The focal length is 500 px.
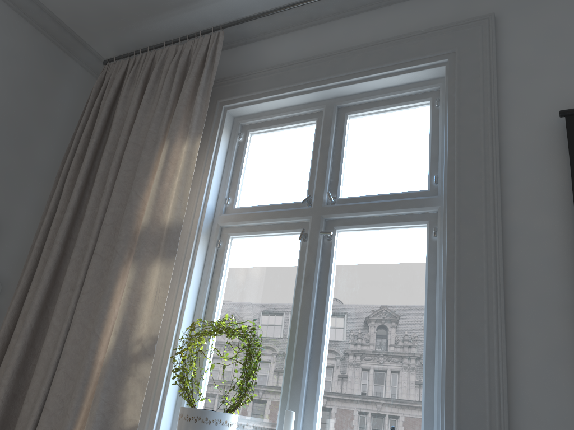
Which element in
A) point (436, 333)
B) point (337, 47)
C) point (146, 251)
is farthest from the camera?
point (337, 47)

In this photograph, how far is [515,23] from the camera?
190 cm

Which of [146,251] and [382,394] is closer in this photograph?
[382,394]

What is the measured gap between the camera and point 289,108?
2.37m

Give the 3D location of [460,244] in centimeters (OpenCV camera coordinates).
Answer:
(57, 7, 164)

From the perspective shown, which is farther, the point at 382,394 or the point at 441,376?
the point at 382,394

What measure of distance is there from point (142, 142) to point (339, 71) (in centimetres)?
95

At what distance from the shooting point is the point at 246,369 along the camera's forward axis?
5.84 feet

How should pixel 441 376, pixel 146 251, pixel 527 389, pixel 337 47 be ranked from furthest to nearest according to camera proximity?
pixel 337 47, pixel 146 251, pixel 441 376, pixel 527 389

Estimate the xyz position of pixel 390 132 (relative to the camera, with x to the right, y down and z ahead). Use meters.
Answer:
(0.44, -0.39, 2.11)

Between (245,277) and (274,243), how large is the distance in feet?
0.63

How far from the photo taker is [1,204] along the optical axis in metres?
2.46

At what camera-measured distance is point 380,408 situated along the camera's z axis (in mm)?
1687

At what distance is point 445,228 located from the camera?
67.2 inches

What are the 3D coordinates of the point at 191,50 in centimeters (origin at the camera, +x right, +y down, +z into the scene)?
(-47, -85, 244)

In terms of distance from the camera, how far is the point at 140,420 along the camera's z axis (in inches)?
76.2

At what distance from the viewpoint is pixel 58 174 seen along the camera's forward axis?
96.1 inches

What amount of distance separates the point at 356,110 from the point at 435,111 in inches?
14.1

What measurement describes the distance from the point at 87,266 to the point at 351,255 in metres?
1.10

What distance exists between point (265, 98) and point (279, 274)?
0.85m

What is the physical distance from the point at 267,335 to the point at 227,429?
0.40 m

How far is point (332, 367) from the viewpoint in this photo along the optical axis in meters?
1.82

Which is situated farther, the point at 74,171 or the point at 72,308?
the point at 74,171
